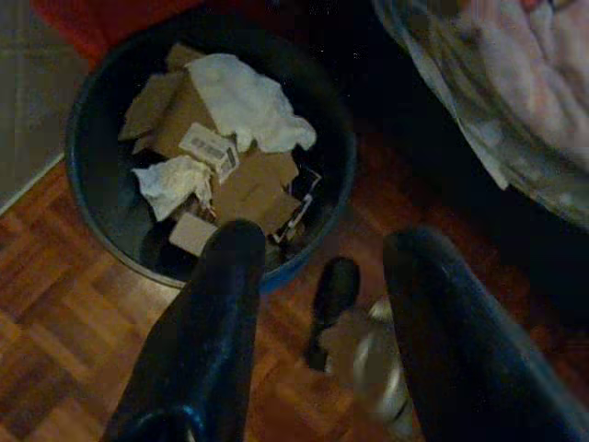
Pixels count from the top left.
> how far away is the parquet floor at (55, 304) from the dark blue waste bin at (97, 184)
Use millimetres. Just the number.
377
> how far away is the surface at (279, 173) from the surface at (13, 412)
Use millimetres. Just the number.
630
> how far away is the surface at (272, 388) from the surface at (419, 212)
Use millimetres. Just the number.
408
> how far away is the surface at (299, 122) from the surface at (311, 189)
Use millimetres. Just the number.
86
